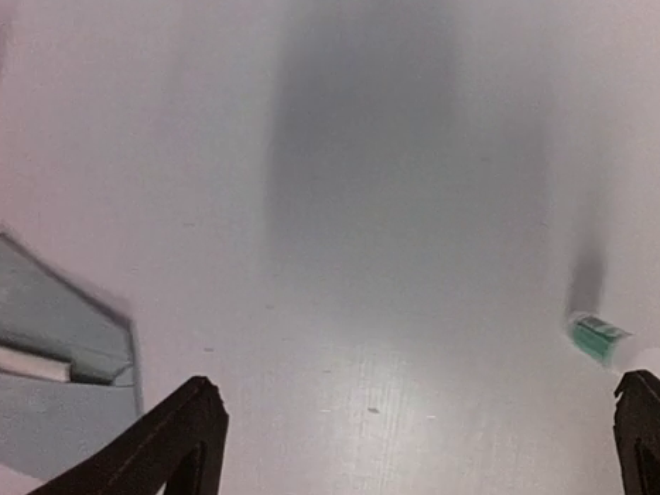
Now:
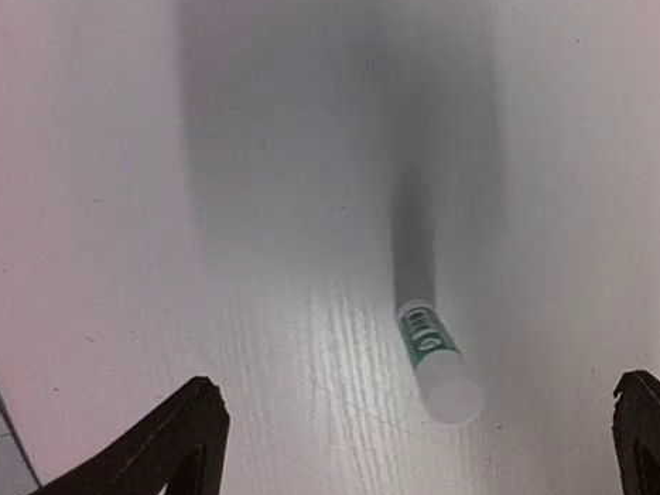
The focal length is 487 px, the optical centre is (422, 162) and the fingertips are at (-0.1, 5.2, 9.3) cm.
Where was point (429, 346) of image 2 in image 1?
[614, 333]
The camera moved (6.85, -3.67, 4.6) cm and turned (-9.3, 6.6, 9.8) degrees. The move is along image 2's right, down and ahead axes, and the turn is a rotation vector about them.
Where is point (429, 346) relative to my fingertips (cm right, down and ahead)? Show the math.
Match in image 1: (614, 333)
Lens distortion: too large to triangulate
Depth ~ 16.9 cm
Right of the camera ~ 0.2 cm
Down from the camera ~ 6.7 cm
Offset = (right, down, depth) - fingertips = (0.2, 6.7, 16.9) - (-0.1, 5.2, 9.3) = (0.3, 1.5, 7.6) cm
Would the fingertips close on that exact spot? no
